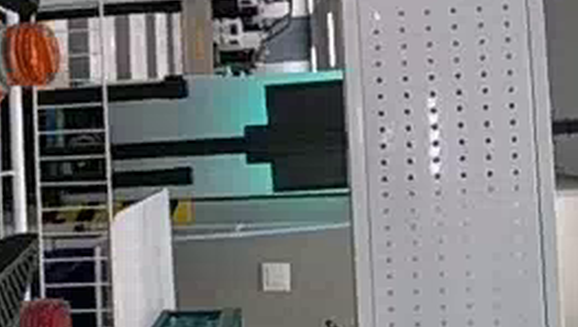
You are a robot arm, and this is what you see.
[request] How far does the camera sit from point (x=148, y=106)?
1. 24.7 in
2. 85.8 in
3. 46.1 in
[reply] 2. 85.8 in
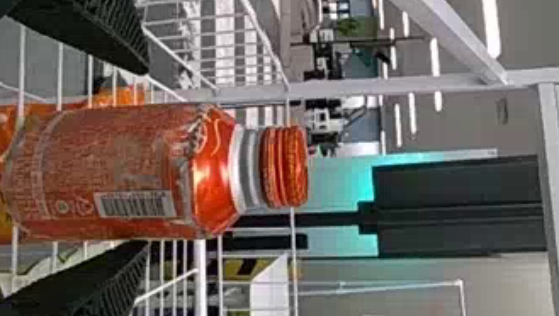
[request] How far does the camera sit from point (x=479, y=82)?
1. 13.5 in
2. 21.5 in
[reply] 1. 13.5 in
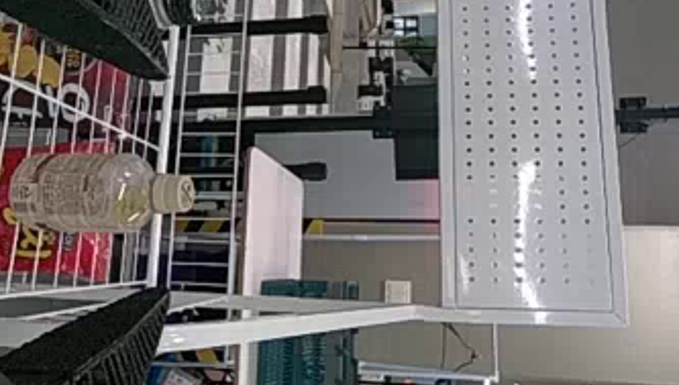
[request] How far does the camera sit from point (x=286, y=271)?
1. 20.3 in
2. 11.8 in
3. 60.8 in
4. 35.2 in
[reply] 3. 60.8 in
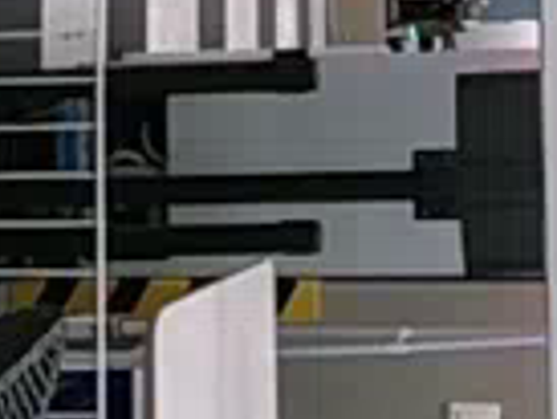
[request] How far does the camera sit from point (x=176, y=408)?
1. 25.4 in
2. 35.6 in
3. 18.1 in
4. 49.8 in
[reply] 4. 49.8 in
